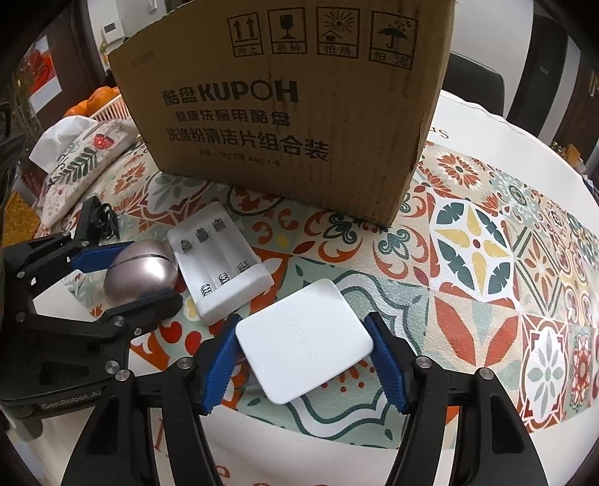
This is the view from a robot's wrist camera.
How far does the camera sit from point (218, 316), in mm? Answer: The depth is 119 millimetres.
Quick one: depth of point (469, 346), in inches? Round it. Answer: Point (469, 346) sits about 4 inches away.
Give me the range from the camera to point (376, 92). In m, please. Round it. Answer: The camera is 0.07 metres from point (376, 92).
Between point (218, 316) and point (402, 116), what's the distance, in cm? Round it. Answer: I'd say 14 centimetres.
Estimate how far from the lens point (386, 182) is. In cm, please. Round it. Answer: 12 centimetres from the camera.
